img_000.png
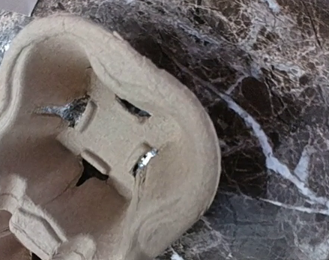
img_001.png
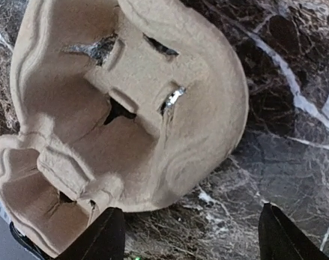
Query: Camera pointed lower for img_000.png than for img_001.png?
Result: No
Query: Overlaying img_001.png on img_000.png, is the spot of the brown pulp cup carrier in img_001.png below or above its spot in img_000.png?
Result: Above
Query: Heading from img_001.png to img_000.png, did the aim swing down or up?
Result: Up
